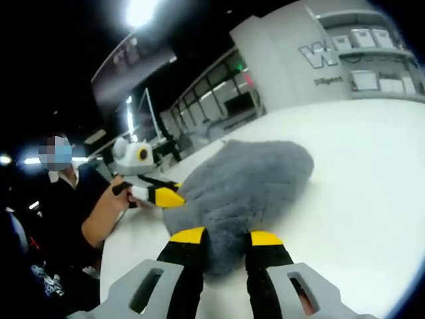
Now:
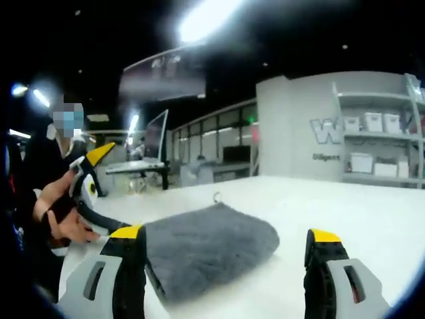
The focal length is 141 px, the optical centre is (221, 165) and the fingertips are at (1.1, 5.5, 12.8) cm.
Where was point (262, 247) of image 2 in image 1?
[295, 171]
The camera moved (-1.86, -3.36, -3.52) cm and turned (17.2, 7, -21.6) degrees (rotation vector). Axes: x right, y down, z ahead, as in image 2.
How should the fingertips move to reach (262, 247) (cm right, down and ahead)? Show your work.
Match in image 1: (295, 171)
Lens distortion: too large to triangulate
Depth ≈ 17.3 cm
Right of the camera ≈ 5.9 cm
Down from the camera ≈ 11.8 cm
Offset = (right, down, depth) - fingertips = (5.9, 11.8, 17.3) - (1.1, 5.5, 12.8) = (4.8, 6.3, 4.5) cm
Between the fingers? no
